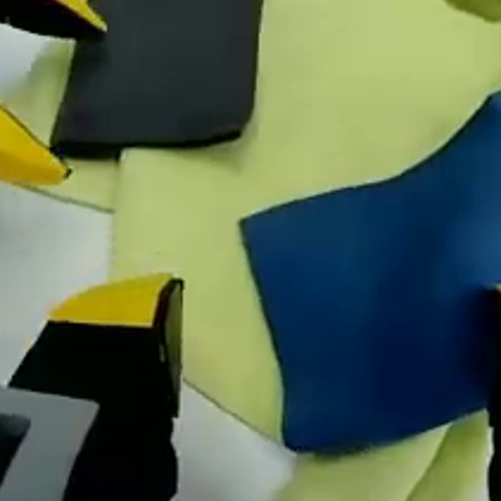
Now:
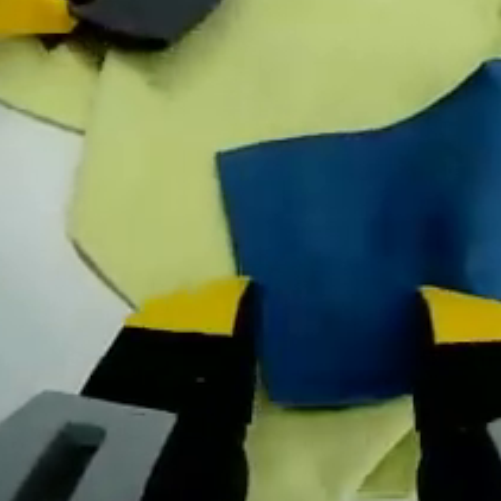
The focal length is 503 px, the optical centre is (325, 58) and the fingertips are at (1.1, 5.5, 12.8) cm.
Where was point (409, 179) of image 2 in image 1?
[425, 223]
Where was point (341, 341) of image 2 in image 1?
[364, 385]
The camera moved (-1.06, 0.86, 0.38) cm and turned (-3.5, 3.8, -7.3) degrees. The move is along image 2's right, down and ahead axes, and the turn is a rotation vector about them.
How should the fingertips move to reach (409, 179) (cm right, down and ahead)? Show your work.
Same point in image 1: (425, 223)
Lens distortion: noticeable, but triangulation still works here
Without the rotation = (425, 223) rotated by (3.5, -3.8, 7.3) degrees = (370, 197)
Parallax in x = 370 - 409 = -39 px
Pixels from centre = 370 - 325 = 45 px
Depth = (focal length · move right - pixels from centre · move ahead) / parallax = (503 · (-1.06) - 45 · 0.38) / (-39) = (-533.18 - 17.1) / (-39) = -550.28 / (-39) = 14.1 cm
Right of the camera = (x - centre x) · depth / focal length = (409 - 325) · 14.1 / 503 = 2.4 cm
Down from the camera = (y - centre y) · depth / focal length = (179 - 58) · 14.1 / 503 = 3.4 cm
Offset = (right, down, depth) - fingertips = (2.4, 3.4, 14.1) - (1.1, 5.5, 12.8) = (1.3, -2.1, 1.3) cm
Between the fingers? no
